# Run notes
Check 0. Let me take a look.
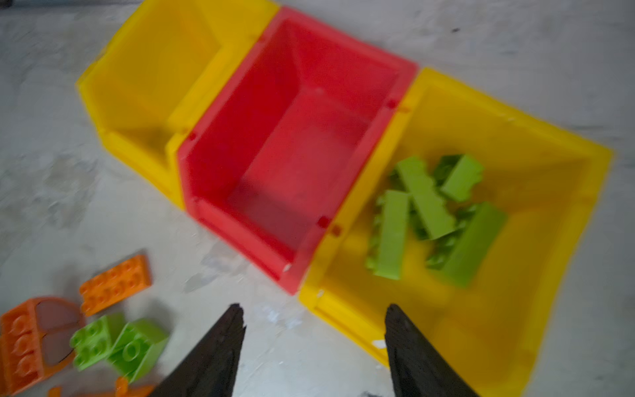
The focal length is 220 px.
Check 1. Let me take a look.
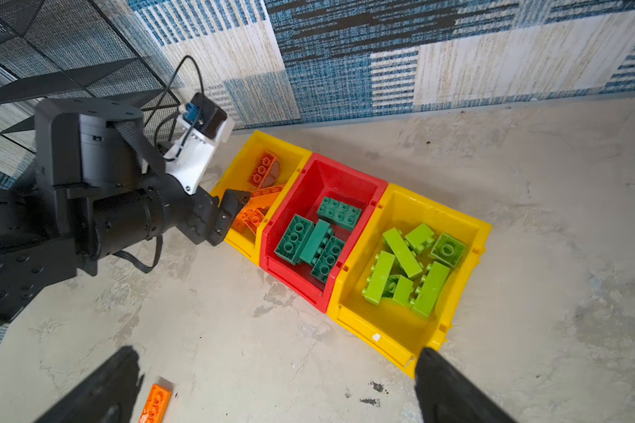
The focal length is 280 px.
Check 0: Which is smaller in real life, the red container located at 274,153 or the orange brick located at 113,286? orange brick
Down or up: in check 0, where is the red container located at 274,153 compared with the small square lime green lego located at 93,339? up
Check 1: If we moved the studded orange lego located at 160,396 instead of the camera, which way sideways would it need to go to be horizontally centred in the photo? right
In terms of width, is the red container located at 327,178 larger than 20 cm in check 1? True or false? False
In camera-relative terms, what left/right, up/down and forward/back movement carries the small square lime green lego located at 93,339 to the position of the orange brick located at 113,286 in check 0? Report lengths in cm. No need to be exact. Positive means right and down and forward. +0, -4, +2
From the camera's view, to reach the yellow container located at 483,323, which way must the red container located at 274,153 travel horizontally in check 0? right
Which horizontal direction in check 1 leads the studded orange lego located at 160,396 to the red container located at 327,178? right
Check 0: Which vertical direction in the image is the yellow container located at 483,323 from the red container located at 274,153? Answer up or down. down
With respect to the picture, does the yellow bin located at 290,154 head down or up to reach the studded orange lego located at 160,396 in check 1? down
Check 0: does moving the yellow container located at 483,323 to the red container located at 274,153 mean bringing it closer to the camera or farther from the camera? farther
